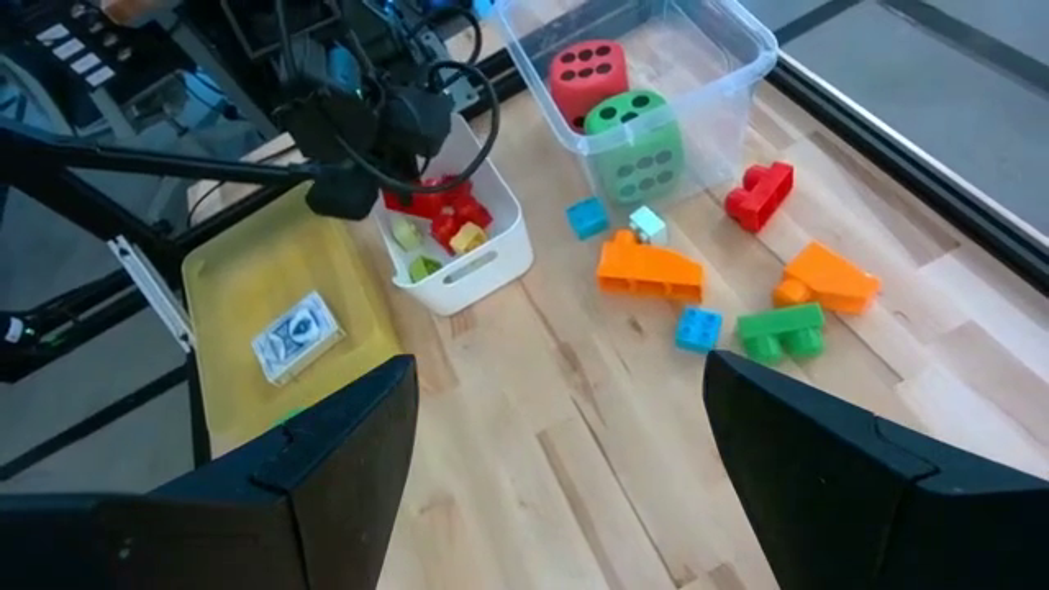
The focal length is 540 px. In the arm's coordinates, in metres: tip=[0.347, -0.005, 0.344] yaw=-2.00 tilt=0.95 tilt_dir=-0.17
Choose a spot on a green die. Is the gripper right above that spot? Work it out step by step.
Green die: at (640, 166)
Where the gripper would land: (694, 551)
Gap right in the picture: about 0.007 m (measured in the arm's xy plane; from this camera angle, the point appears left of the landing spot)
Gap up in the picture: about 0.292 m
Picture right, in the arm's axes = (cos(yaw), sin(yaw)) = (cos(-2.00), sin(-2.00)) = (-0.416, -0.909)
Picture up, in the arm's axes = (-sin(yaw), cos(yaw)) = (0.909, -0.416)
Move = gap right * picture right + gap up * picture up = 0.007 * (-0.416, -0.909) + 0.292 * (0.909, -0.416) = (0.263, -0.128) m
Goal = tip + move = (0.347, -0.005) + (0.263, -0.128) = (0.610, -0.133) m
Length of the move = sqrt(0.263^2 + (-0.128)^2) = 0.292 m
Lined up (within 0.02 m)? 0.292 >= 0.02, so no
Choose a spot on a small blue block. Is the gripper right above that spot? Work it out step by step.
Small blue block: at (697, 333)
Where the gripper would land: (694, 551)
Gap right in the picture: about 0.030 m
Gap up in the picture: about 0.165 m
Picture right, in the arm's axes = (cos(yaw), sin(yaw)) = (cos(-2.00), sin(-2.00)) = (-0.416, -0.909)
Picture up, in the arm's axes = (-sin(yaw), cos(yaw)) = (0.909, -0.416)
Move = gap right * picture right + gap up * picture up = 0.030 * (-0.416, -0.909) + 0.165 * (0.909, -0.416) = (0.138, -0.096) m
Goal = tip + move = (0.347, -0.005) + (0.138, -0.096) = (0.485, -0.101) m
Length of the move = sqrt(0.138^2 + (-0.096)^2) = 0.168 m
Lined up (within 0.02 m)? 0.168 >= 0.02, so no
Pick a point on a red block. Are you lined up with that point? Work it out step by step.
Red block: at (751, 204)
Where the gripper would land: (694, 551)
Gap right in the picture: about 0.097 m
Gap up in the picture: about 0.282 m
Picture right, in the arm's axes = (cos(yaw), sin(yaw)) = (cos(-2.00), sin(-2.00)) = (-0.416, -0.909)
Picture up, in the arm's axes = (-sin(yaw), cos(yaw)) = (0.909, -0.416)
Move = gap right * picture right + gap up * picture up = 0.097 * (-0.416, -0.909) + 0.282 * (0.909, -0.416) = (0.216, -0.205) m
Goal = tip + move = (0.347, -0.005) + (0.216, -0.205) = (0.563, -0.210) m
Length of the move = sqrt(0.216^2 + (-0.205)^2) = 0.298 m
Lined up (within 0.02 m)? 0.298 >= 0.02, so no
